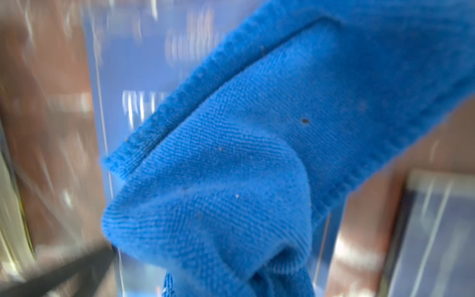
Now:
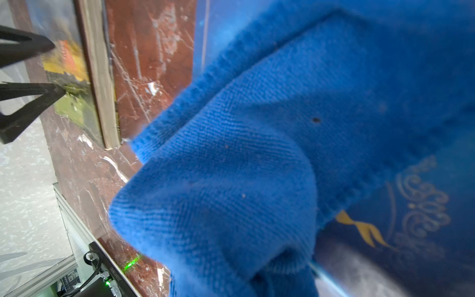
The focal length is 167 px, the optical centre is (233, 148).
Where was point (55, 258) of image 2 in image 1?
out of view
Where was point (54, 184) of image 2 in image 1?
out of view
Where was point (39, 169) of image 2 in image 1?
out of view
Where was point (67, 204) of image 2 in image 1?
out of view
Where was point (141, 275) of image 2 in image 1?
out of view
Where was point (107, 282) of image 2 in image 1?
out of view
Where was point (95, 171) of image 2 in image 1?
out of view
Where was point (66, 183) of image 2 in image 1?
out of view
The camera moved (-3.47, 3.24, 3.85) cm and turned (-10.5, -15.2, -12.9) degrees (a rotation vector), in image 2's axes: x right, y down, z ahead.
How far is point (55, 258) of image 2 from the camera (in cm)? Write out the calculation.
In image 1: out of view, so can't triangulate
Depth by eye ≈ 53.4 cm
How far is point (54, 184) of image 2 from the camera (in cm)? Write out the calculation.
In image 1: out of view, so can't triangulate
Depth by eye ≈ 45.6 cm
